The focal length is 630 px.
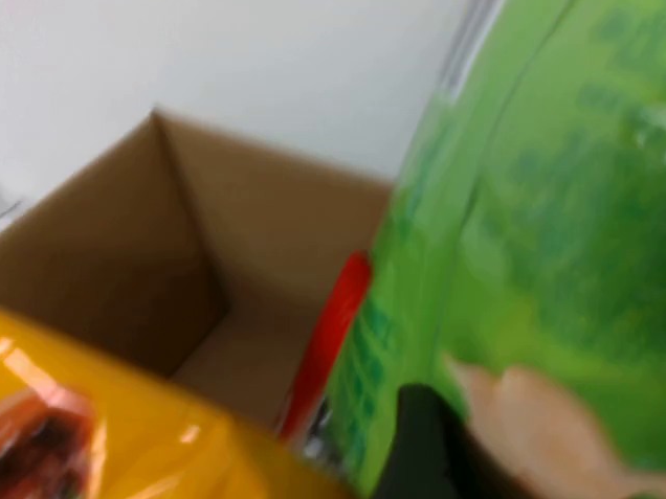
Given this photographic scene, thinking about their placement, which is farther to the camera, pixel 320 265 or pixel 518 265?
pixel 320 265

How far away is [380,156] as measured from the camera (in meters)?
0.26

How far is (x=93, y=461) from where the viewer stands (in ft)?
0.49

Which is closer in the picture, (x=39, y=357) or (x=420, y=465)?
(x=420, y=465)

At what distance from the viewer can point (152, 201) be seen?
12.23 inches

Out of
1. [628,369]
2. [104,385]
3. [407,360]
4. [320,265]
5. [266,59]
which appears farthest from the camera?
[320,265]

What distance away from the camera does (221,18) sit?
257 mm

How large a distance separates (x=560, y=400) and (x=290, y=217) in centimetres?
21.3

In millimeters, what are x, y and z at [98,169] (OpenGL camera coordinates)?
(-102, 35, -280)

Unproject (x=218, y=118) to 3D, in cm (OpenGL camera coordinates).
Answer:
(-5.3, 6.1, -29.8)

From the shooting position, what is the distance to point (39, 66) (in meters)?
0.34

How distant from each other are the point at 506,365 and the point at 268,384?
268 millimetres

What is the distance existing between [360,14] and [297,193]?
86 mm

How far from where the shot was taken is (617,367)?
0.280ft

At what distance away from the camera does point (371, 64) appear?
23.5 cm

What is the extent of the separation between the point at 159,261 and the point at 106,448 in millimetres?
186

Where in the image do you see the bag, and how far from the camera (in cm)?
(532, 207), 9.9 cm

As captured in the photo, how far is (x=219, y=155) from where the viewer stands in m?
0.29
